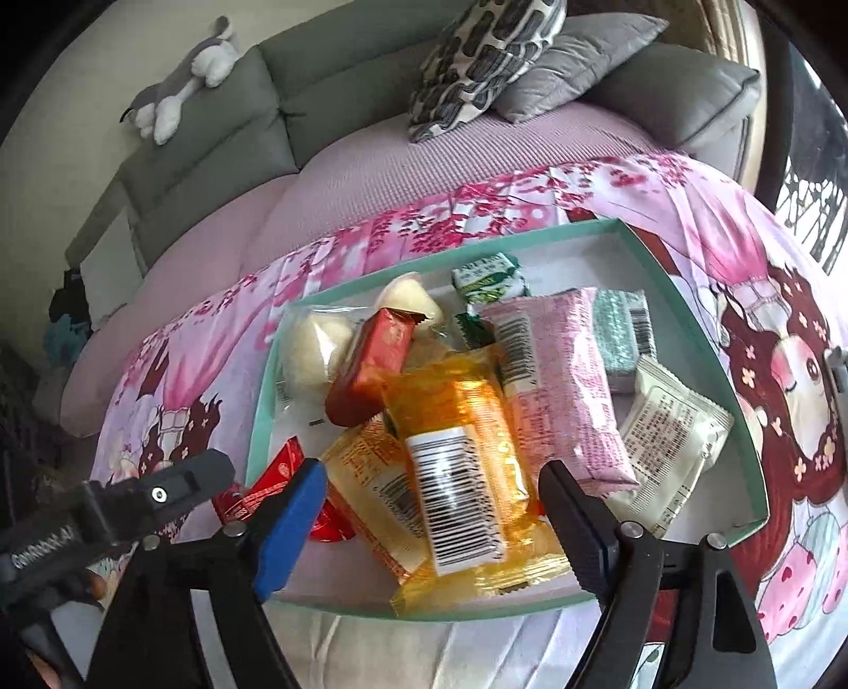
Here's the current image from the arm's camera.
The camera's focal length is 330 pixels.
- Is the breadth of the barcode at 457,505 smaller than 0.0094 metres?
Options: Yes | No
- No
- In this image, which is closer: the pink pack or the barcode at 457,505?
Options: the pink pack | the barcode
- the barcode
